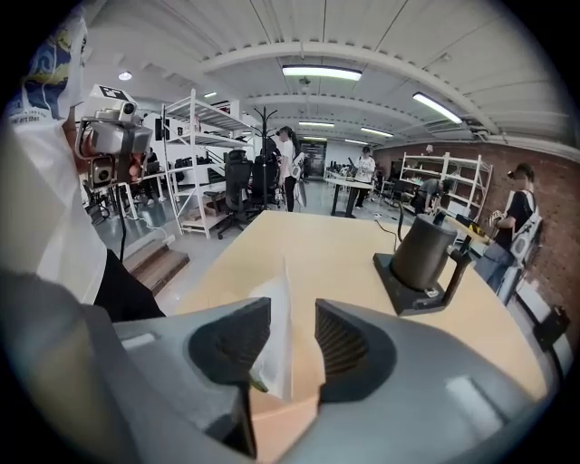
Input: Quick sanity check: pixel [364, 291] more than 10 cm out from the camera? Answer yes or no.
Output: Yes
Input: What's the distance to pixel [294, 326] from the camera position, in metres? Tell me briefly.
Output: Seen from the camera, pixel [294, 326] lies at a depth of 0.215 m.
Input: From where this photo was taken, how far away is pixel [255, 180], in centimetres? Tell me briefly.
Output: In camera coordinates, pixel [255, 180] has a depth of 228.8 cm.
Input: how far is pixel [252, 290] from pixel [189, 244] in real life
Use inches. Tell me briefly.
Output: As the crow flies, pixel [189, 244] to pixel [252, 290] is 76.4 in.
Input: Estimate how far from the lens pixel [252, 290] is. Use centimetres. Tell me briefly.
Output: From where the picture was taken, pixel [252, 290] is about 27.5 cm away.
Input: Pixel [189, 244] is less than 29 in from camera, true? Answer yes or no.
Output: No
